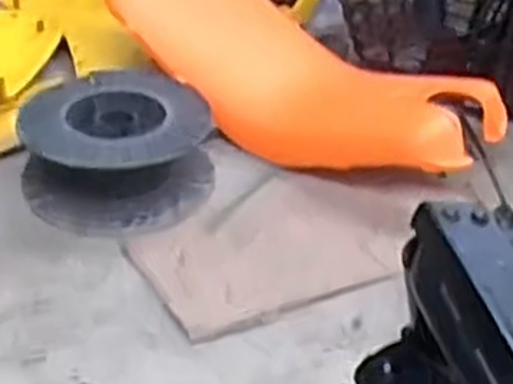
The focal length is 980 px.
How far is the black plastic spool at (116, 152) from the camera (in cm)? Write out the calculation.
Edge pixels: (17, 129), (213, 129)
Real span ≈ 27.3 cm
Apparent span = 213 − 17 = 196 px
Distance = focal length × real span / apparent span = 980 × 27.3 / 196 = 136.5 cm
